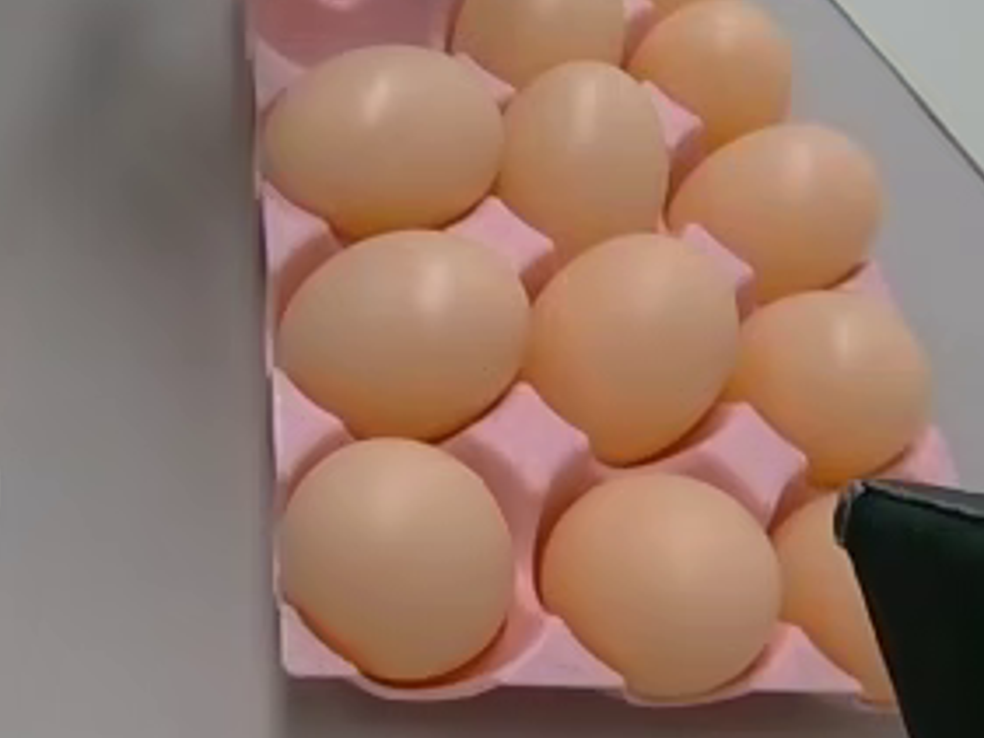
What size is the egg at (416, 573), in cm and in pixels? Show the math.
Real span ≈ 4.2 cm
Opposite edges: (311, 468), (489, 646)
Span in the image = sqrt((489 - 311)^2 + (646 - 468)^2) = 252 px
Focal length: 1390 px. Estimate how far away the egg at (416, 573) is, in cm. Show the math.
Distance = focal length * real span / span in the image = 1390 * 4.2 / 252 = 23.2 cm
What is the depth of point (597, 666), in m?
0.233
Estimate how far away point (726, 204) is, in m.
0.304
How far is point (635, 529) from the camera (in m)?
0.240
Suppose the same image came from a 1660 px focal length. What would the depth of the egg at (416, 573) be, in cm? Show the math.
Distance = focal length * real span / span in the image = 1660 * 4.2 / 252 = 27.7 cm
